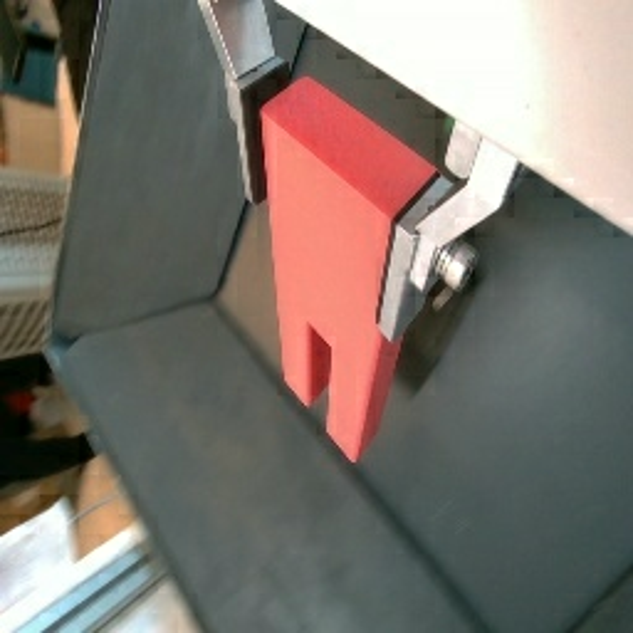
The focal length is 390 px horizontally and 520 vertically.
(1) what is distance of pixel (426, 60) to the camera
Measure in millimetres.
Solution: 71 mm
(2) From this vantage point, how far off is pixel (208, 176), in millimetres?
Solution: 502 mm
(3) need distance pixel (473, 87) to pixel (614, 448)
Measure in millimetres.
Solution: 371 mm
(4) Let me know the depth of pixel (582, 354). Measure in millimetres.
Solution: 337 mm
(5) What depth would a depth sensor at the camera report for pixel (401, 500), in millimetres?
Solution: 443 mm
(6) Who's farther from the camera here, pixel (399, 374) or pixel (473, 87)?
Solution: pixel (399, 374)
